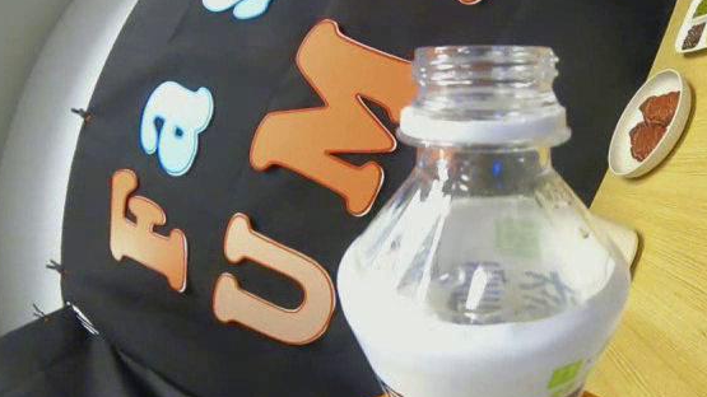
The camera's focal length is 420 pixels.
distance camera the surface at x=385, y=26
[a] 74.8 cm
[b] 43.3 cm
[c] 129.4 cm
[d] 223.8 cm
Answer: [a] 74.8 cm
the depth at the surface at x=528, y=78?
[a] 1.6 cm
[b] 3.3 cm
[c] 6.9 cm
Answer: [c] 6.9 cm
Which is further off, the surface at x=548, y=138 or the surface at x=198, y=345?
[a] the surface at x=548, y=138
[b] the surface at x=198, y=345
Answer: [b] the surface at x=198, y=345
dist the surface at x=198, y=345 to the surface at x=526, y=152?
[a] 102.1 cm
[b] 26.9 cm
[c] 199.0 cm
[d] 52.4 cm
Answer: [a] 102.1 cm
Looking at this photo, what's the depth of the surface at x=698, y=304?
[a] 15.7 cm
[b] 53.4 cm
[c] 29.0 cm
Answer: [c] 29.0 cm
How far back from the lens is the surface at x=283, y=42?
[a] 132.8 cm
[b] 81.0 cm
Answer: [b] 81.0 cm
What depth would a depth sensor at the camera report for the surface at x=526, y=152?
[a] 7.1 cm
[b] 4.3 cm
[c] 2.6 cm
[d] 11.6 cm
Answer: [a] 7.1 cm
